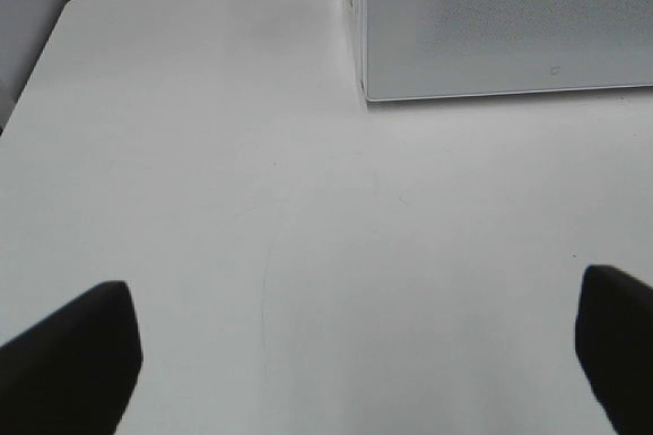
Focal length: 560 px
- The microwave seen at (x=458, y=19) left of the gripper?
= no
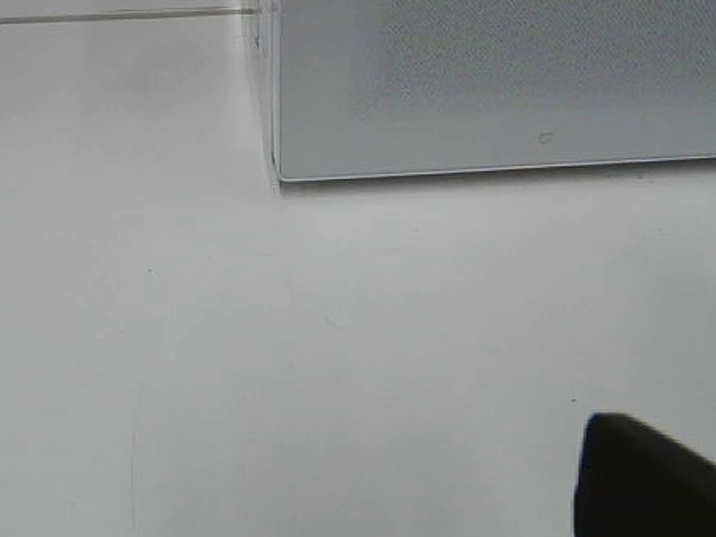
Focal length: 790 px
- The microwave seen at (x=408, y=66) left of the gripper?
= no
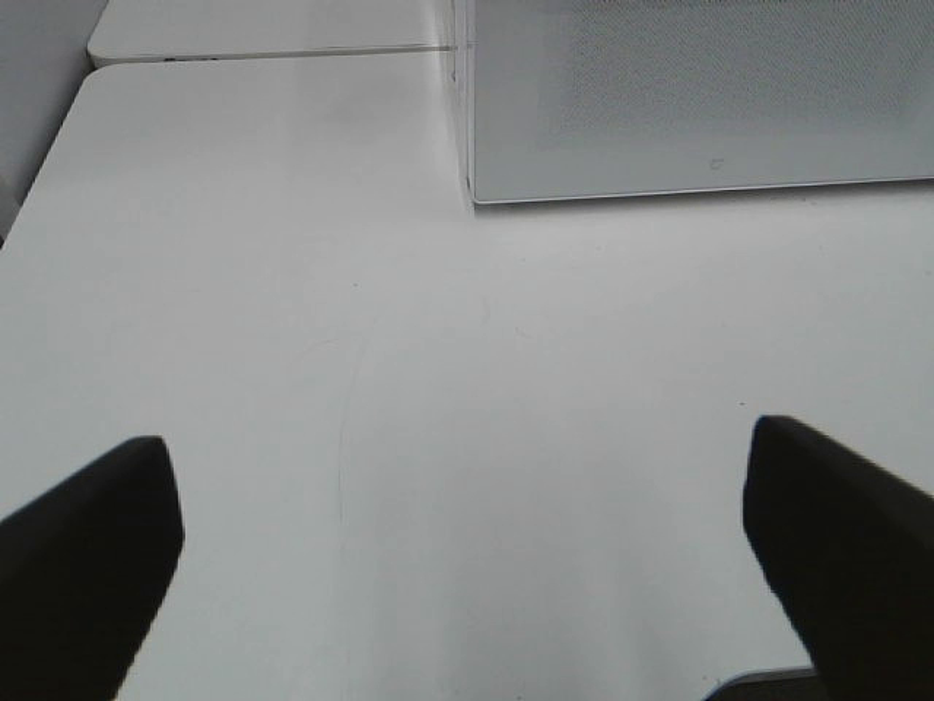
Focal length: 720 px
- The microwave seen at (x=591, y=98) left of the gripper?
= no
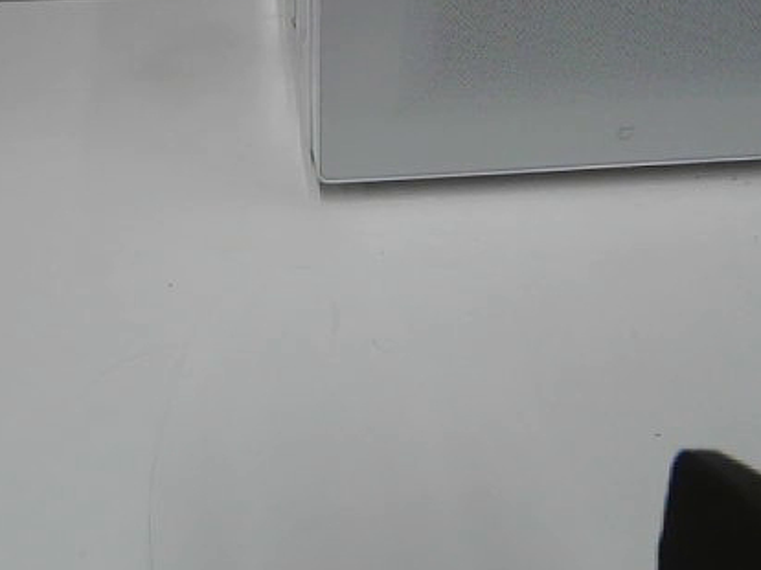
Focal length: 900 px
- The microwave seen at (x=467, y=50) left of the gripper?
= no
